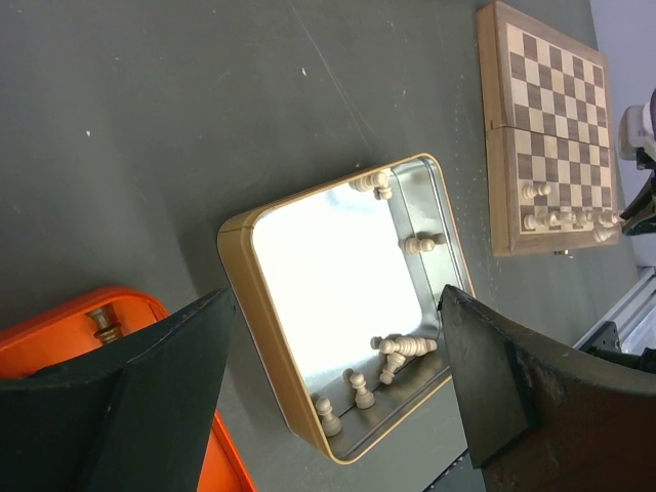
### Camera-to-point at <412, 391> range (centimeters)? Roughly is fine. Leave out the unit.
33

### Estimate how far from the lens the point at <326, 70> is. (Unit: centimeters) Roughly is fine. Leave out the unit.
34

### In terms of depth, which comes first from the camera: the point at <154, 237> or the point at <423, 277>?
point at <154, 237>

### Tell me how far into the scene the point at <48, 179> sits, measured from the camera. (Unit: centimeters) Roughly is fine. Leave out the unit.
23

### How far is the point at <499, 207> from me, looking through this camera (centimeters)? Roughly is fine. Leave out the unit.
45

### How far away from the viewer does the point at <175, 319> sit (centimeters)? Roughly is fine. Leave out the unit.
11

